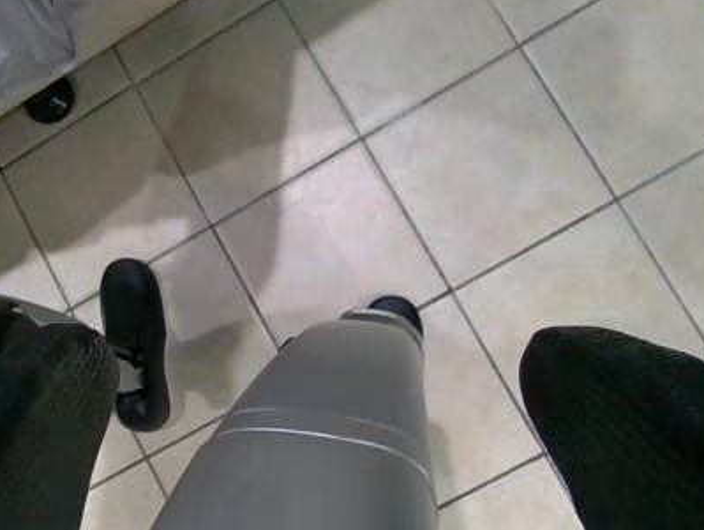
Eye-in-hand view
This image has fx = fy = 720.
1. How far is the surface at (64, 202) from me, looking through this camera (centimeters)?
73.3 centimeters
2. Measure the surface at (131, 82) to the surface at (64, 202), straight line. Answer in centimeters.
14.6 centimeters
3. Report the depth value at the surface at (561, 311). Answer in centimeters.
71.3 centimeters
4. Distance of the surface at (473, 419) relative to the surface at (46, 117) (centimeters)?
53.7 centimeters
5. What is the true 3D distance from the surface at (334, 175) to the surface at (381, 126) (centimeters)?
6.9 centimeters
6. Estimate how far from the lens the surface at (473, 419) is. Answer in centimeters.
70.8 centimeters
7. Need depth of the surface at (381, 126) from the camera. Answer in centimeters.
73.2 centimeters
